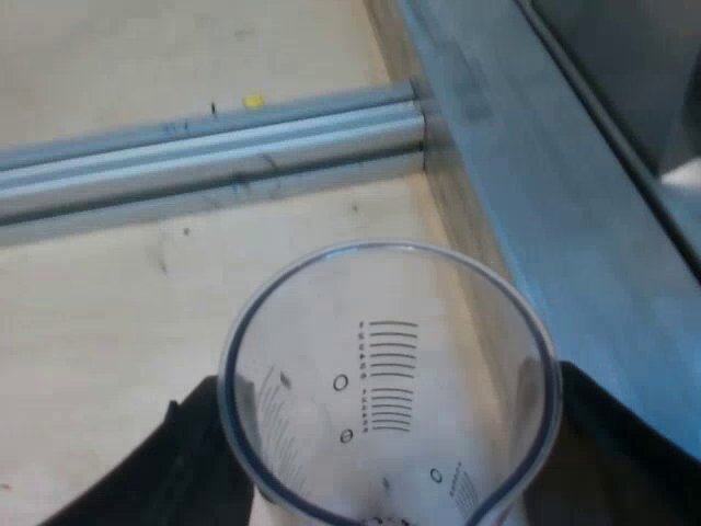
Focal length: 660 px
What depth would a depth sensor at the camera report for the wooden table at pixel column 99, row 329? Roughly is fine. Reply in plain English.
26 cm.
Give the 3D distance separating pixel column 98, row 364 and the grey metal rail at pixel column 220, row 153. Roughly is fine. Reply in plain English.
roughly 10 cm
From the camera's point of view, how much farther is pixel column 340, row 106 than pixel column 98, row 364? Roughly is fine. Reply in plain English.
4 cm farther.
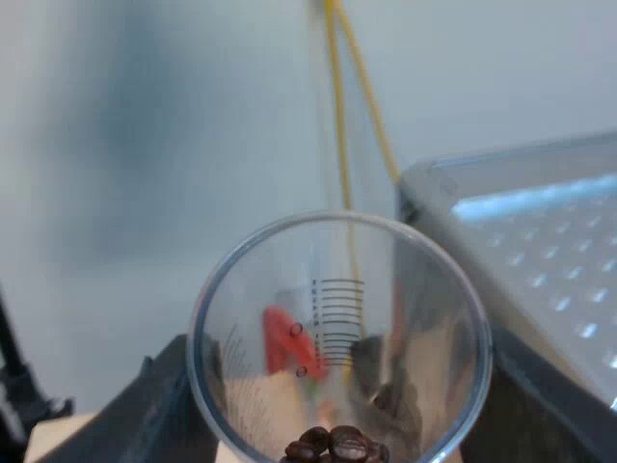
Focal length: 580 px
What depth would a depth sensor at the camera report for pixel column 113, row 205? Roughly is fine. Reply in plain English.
102 cm.
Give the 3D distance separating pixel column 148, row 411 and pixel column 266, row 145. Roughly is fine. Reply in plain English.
roughly 96 cm
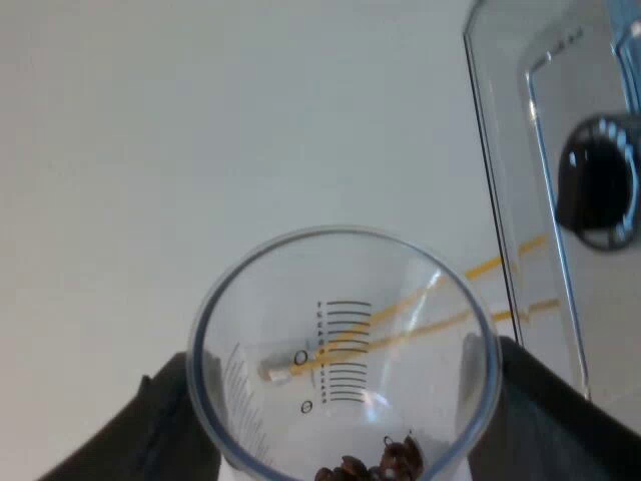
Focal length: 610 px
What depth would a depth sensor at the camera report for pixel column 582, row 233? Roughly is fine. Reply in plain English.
16 cm.
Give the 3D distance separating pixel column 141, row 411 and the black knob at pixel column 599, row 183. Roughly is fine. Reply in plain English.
roughly 12 cm
